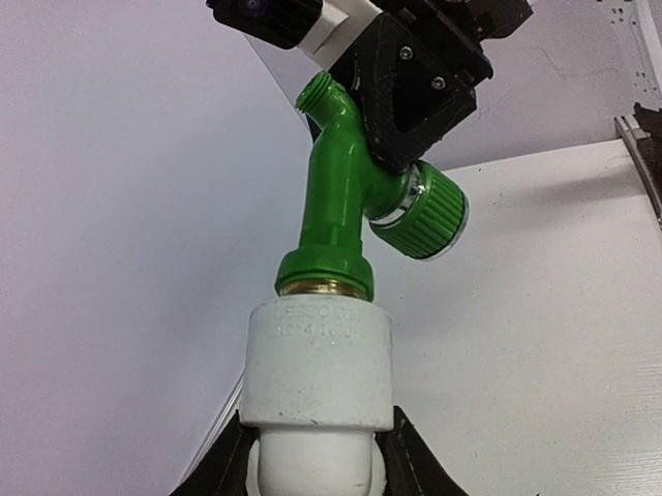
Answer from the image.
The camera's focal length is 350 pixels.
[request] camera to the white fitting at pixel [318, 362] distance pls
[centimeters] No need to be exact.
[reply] 7 cm
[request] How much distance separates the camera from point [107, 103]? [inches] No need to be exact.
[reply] 20 in
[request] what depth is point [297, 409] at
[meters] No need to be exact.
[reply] 0.06 m
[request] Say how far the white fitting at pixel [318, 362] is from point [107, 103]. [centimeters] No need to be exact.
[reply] 64 cm
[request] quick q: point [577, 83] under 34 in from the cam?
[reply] yes
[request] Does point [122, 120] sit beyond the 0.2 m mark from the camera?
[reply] yes
